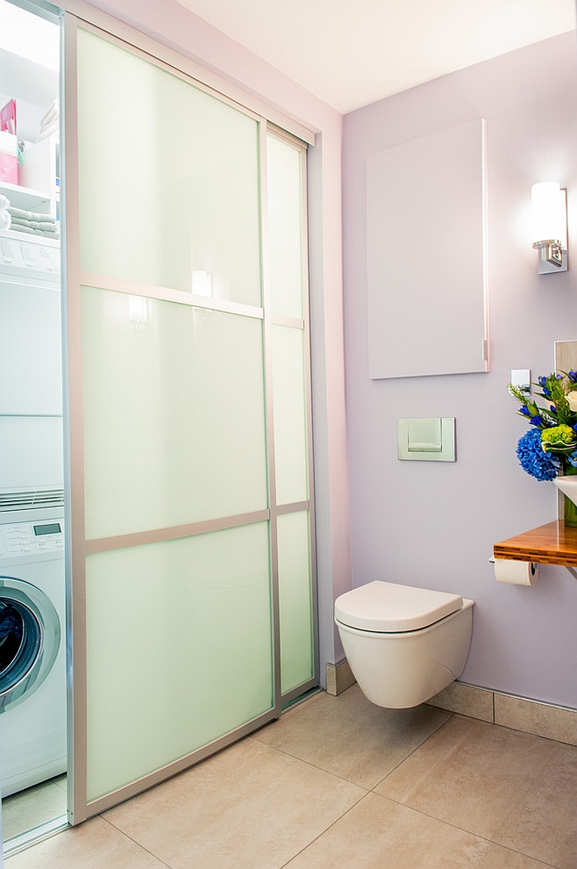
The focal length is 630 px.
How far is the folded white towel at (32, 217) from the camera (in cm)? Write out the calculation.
Opposite edges: (10, 214), (56, 223)
Physical size ≈ 15.0 cm
Apparent size = √((56 - 10)² + (223 - 214)²) = 47 px
Depth = focal length · physical size / apparent size = 630 · 15.0 / 47 = 201.1 cm
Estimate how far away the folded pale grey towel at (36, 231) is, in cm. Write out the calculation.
Opposite edges: (11, 225), (57, 234)
Physical size ≈ 14.8 cm
Apparent size = √((57 - 11)² + (234 - 225)²) = 47 px
Depth = focal length · physical size / apparent size = 630 · 14.8 / 47 = 198.4 cm
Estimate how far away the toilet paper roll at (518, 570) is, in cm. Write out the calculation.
Opposite edges: (494, 570), (537, 575)
Physical size ≈ 14.1 cm
Apparent size = √((537 - 494)² + (575 - 570)²) = 43 px
Depth = focal length · physical size / apparent size = 630 · 14.1 / 43 = 206.6 cm
